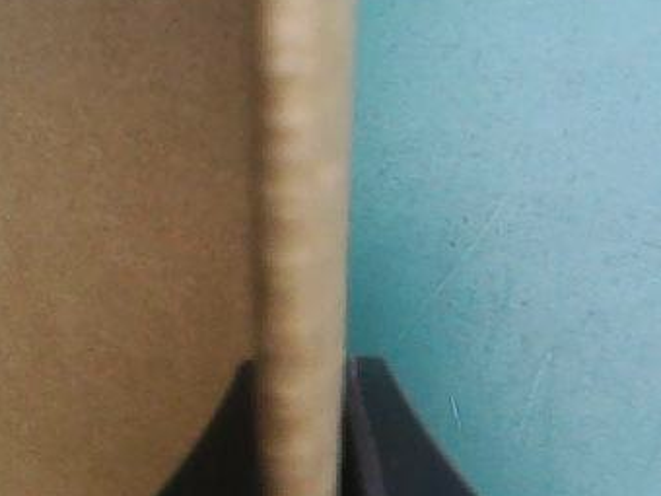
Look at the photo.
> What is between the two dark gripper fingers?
The blurry tan edge of what looks like a cardboard wall is between the two dark fingers.
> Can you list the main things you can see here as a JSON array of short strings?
["brown cardboard-like surface", "blurry tan upright edge", "scuffed light blue surface", "two dark gripper fingers"]
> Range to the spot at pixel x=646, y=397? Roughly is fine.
32 cm
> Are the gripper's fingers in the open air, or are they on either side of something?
On either side of something
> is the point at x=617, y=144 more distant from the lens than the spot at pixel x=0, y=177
yes
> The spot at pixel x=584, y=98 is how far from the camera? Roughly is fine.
35 cm
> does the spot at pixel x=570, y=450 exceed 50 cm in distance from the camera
no
